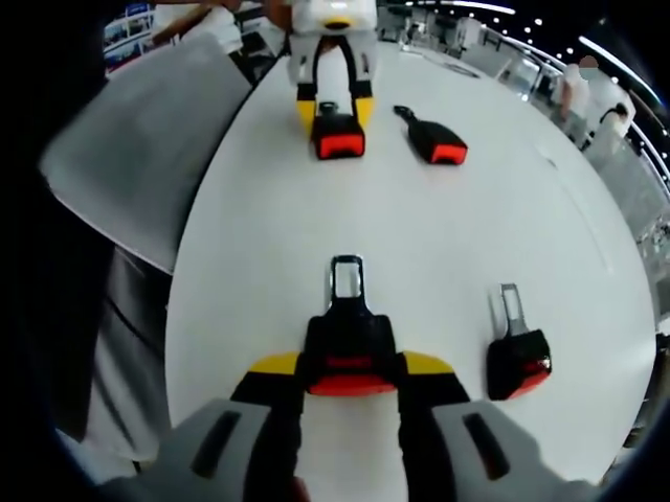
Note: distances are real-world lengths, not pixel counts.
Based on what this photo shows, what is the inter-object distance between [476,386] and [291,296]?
147 millimetres

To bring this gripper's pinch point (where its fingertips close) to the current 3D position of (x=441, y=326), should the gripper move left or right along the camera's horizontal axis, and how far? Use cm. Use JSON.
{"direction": "right", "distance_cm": 6.4}

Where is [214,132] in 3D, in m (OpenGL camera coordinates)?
(-0.185, 0.180, -0.244)

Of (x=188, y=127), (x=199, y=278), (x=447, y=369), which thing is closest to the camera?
(x=447, y=369)

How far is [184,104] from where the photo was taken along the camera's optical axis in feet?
0.599

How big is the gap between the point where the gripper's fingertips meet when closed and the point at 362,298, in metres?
0.039

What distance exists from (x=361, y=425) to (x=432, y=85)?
0.642 meters

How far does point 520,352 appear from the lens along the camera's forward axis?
10.0 cm

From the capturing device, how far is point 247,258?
0.518ft

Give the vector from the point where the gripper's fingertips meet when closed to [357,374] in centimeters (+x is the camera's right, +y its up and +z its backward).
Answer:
(0.4, 0.0, 2.2)

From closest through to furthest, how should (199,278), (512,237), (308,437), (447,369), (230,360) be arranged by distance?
1. (447,369)
2. (308,437)
3. (230,360)
4. (199,278)
5. (512,237)

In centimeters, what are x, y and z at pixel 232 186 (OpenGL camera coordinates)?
(-10.9, 7.0, -19.5)

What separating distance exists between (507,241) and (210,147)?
0.371m

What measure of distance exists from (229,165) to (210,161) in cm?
5.9

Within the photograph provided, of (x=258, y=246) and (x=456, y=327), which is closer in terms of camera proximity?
(x=456, y=327)

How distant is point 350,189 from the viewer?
7.59 inches

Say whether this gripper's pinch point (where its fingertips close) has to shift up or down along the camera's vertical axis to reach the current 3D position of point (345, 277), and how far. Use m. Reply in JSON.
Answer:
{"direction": "up", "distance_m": 0.047}

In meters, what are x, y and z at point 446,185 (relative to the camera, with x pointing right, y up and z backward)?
(0.107, 0.073, -0.201)

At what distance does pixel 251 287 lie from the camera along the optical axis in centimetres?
14.7

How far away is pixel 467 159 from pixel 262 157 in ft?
0.815

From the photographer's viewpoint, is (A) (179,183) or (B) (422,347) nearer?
(B) (422,347)

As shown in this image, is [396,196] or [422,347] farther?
[396,196]

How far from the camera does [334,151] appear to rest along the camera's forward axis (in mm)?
202

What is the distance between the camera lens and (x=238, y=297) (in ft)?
0.470

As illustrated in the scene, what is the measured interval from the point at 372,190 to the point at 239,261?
0.128m

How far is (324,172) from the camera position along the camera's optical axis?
0.669ft

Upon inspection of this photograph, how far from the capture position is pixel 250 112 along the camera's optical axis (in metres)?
0.283
